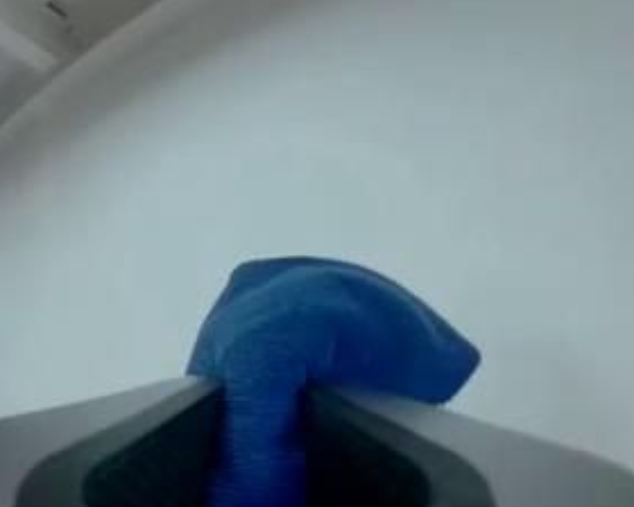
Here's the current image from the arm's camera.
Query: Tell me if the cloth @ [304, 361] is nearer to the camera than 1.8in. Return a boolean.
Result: False
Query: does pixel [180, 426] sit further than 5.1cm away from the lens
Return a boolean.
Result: True
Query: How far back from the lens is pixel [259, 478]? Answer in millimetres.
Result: Looks like 99mm.
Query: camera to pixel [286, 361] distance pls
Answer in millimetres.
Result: Pixel [286, 361] sits about 106mm away.
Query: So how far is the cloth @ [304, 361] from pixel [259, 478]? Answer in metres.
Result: 0.041m
